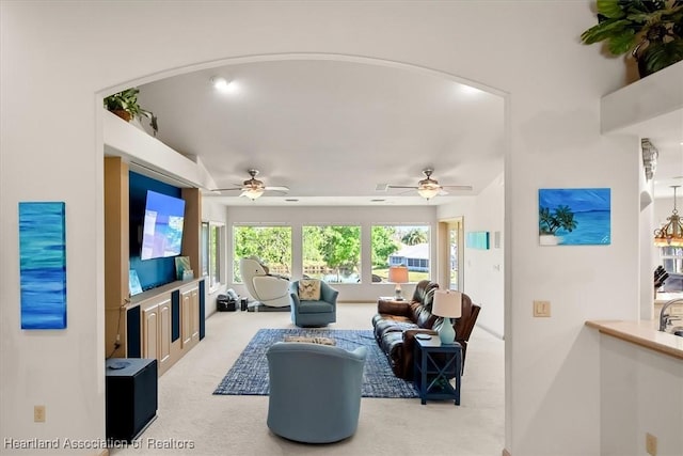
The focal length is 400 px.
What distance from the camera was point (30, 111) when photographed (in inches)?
101

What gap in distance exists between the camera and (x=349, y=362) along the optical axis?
118 inches

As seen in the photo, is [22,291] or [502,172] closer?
[22,291]

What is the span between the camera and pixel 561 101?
8.53 feet

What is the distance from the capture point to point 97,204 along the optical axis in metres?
2.60

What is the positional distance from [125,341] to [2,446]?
114 centimetres

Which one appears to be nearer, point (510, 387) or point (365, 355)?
point (510, 387)

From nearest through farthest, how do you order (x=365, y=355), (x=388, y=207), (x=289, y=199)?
1. (x=365, y=355)
2. (x=289, y=199)
3. (x=388, y=207)

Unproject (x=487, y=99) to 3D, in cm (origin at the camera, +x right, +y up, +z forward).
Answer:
(162, 142, 445)

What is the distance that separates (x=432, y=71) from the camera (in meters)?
2.62

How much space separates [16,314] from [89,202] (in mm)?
857

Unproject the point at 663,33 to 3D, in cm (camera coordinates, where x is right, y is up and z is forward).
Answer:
(194, 117, 241)

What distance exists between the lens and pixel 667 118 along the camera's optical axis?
223 centimetres

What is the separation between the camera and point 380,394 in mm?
3980

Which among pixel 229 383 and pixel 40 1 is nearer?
pixel 40 1

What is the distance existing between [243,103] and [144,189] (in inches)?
63.2

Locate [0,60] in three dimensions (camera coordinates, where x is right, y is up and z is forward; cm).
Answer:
(-218, 107, 256)

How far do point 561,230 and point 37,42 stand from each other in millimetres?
3597

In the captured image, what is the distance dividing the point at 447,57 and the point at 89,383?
10.3ft

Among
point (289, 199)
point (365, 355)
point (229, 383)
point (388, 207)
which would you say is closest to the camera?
point (365, 355)

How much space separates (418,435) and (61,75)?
3623 mm

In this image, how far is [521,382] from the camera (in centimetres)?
259

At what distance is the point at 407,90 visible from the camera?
4316 millimetres
